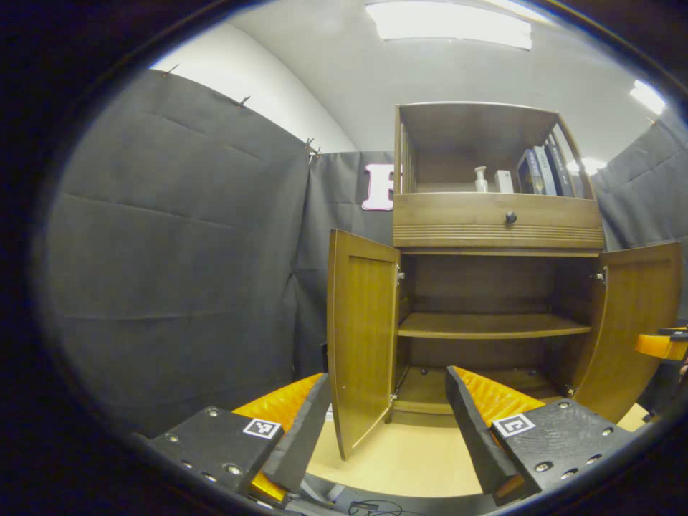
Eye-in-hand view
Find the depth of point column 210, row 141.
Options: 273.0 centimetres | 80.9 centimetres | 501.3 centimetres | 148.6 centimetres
80.9 centimetres

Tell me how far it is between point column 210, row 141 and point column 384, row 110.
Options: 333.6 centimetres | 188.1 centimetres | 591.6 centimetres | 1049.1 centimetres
188.1 centimetres

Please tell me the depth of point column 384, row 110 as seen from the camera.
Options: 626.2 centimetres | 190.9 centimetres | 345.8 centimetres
190.9 centimetres

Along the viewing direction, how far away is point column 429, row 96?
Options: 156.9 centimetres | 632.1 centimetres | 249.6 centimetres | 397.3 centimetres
156.9 centimetres

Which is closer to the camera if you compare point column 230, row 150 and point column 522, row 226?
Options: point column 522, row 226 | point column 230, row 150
point column 522, row 226

